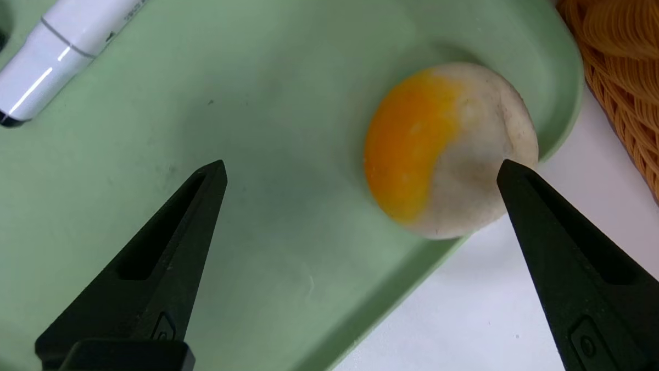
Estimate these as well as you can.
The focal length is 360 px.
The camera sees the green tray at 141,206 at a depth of 14.2 centimetres.
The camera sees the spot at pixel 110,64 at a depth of 12.8 centimetres.
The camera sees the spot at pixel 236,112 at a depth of 13.9 centimetres.
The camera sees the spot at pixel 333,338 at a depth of 16.9 centimetres.
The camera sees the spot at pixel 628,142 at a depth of 17.0 centimetres.
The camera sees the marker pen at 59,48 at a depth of 11.1 centimetres.
